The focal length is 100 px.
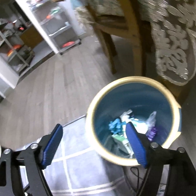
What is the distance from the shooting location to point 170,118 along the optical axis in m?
0.228

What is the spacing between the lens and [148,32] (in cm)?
23.1

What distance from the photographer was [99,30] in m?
0.482

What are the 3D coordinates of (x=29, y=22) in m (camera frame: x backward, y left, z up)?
(-2.229, 2.300, 2.577)

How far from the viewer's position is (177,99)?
0.222 metres

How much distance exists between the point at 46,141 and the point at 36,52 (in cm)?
305.9

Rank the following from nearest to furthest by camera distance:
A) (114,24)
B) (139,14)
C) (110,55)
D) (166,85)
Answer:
(139,14) < (166,85) < (114,24) < (110,55)

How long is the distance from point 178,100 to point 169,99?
0.027 meters

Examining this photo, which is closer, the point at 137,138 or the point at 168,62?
the point at 137,138

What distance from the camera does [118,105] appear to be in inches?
15.87

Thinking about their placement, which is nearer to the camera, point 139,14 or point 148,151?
point 148,151

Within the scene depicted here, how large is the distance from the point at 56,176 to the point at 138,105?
1.350 feet

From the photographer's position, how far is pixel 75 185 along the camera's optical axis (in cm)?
22.1

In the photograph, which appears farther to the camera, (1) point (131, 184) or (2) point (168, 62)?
(1) point (131, 184)

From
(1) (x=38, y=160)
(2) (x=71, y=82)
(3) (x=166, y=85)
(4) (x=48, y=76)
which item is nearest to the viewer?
(1) (x=38, y=160)

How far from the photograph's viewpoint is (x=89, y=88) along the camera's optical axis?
73.6 centimetres

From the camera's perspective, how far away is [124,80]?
0.325 meters

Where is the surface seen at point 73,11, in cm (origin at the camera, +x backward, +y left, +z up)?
(-101.9, 32.4, 117.3)

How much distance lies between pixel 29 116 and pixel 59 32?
1051mm

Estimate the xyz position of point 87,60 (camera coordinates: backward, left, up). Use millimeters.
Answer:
(-951, 98, 356)

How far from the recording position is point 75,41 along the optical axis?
1.245 meters

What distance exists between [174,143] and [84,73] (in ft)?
2.665

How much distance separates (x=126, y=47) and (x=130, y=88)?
2.293 ft
